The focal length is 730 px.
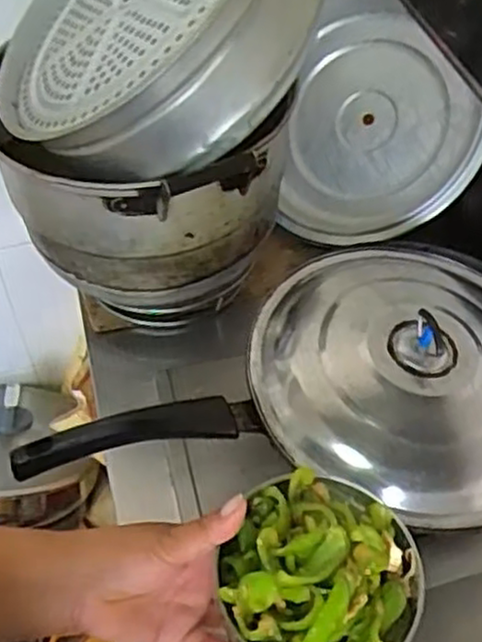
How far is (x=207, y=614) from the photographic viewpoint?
49.5cm

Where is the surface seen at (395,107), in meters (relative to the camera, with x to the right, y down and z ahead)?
(0.214, -0.294, 0.986)

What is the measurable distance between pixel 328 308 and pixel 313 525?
30.0 cm

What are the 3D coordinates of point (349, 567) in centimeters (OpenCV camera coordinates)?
(6.5, 14.7, 43.9)

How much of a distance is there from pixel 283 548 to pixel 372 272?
36.2 centimetres

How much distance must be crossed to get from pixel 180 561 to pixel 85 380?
0.940 m

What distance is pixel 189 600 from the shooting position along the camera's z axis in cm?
49.0

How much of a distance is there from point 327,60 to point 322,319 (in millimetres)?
492

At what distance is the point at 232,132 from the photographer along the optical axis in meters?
0.656

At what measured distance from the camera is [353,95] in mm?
1005

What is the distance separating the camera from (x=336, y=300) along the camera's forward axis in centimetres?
72.5

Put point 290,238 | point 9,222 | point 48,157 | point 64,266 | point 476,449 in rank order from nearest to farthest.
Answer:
point 476,449 < point 48,157 < point 64,266 < point 290,238 < point 9,222

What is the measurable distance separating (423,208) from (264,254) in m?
0.223

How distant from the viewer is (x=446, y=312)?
27.50 inches

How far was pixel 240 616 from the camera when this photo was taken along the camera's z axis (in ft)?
1.415

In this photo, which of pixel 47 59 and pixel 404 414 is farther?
pixel 47 59

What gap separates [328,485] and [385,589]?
74 millimetres

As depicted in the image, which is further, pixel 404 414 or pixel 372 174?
pixel 372 174

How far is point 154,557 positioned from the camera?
45.0cm

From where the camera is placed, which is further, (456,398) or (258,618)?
(456,398)

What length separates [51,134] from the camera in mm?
677

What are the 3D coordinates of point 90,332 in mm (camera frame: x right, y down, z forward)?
(-190, 15, 933)

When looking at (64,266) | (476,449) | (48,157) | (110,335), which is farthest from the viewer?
(110,335)
